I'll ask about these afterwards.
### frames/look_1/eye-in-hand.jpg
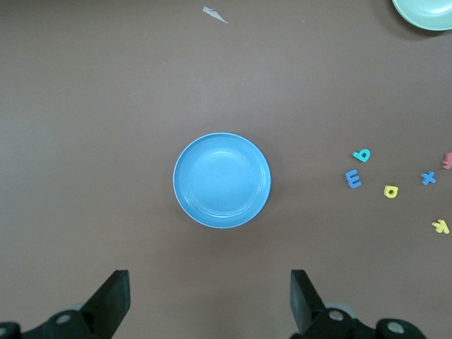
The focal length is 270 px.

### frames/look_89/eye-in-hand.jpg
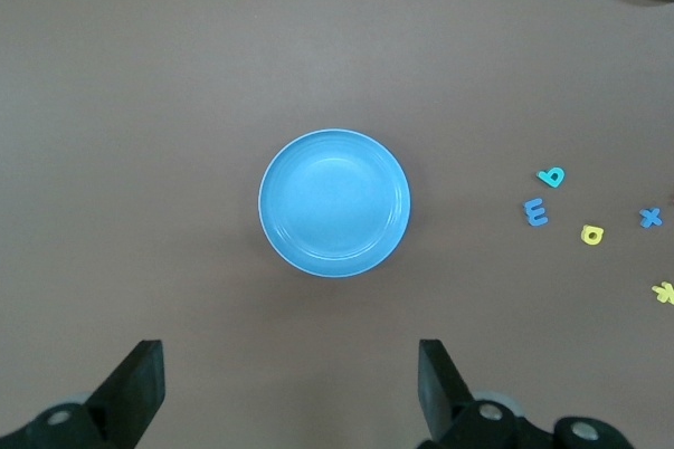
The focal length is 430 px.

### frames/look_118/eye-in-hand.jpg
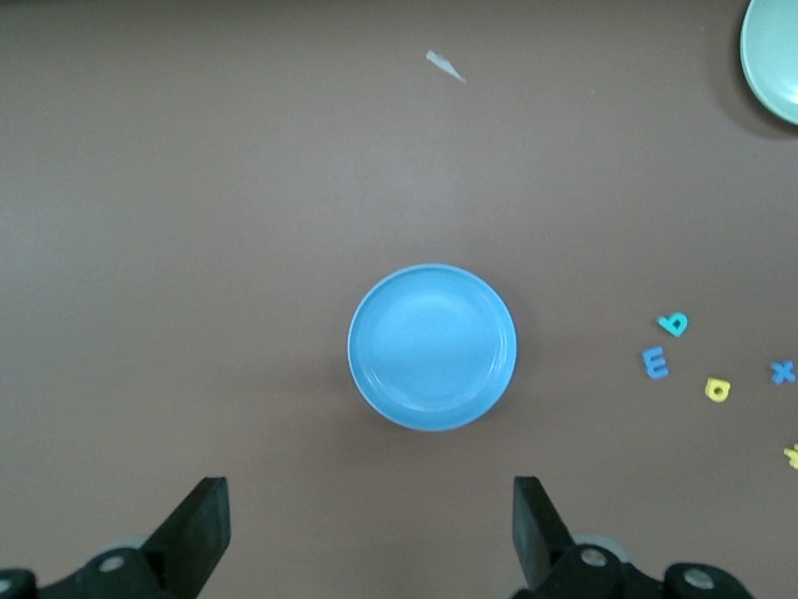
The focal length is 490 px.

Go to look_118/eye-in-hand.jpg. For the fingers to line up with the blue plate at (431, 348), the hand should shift 4 cm right.
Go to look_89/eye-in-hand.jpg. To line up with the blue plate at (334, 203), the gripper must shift right.
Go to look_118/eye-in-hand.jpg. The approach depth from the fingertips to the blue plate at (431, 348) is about 42 cm.
